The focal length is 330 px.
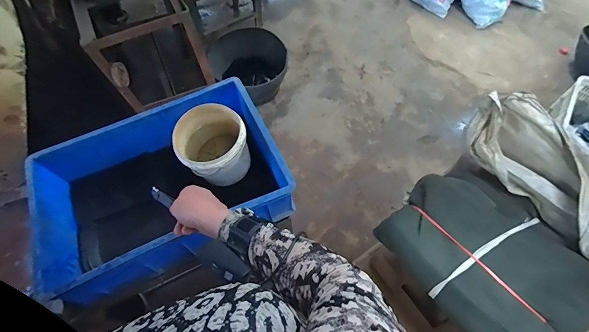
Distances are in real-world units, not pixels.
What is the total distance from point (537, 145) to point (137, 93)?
1661 mm

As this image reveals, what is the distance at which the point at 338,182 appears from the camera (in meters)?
1.554

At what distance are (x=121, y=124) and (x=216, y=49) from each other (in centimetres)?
114.3

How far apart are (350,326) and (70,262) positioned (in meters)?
0.716

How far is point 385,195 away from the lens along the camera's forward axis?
4.982 ft

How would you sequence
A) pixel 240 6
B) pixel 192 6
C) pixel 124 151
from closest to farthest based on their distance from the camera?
1. pixel 124 151
2. pixel 192 6
3. pixel 240 6

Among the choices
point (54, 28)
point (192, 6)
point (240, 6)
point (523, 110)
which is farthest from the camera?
point (240, 6)

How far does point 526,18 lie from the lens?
6.971 ft

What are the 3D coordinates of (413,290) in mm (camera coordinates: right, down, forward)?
(307, 321, 855)

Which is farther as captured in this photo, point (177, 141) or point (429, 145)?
point (429, 145)

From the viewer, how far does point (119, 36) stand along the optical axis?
1.112m

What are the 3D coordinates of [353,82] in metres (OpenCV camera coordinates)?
(0.329, -0.462, 1.836)

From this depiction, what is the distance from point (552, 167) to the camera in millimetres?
660

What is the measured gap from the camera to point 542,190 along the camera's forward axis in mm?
662

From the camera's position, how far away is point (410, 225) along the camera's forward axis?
2.321 feet

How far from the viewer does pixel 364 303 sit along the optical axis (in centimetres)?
28.7

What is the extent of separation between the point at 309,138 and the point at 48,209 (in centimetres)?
117.0

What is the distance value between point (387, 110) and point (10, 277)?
1.876 m

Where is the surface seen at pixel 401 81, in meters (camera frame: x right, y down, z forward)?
(0.595, -0.470, 1.843)

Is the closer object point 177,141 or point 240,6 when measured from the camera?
point 177,141

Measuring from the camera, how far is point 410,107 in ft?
5.733

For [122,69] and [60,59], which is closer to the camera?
[60,59]

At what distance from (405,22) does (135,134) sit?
187.2 centimetres
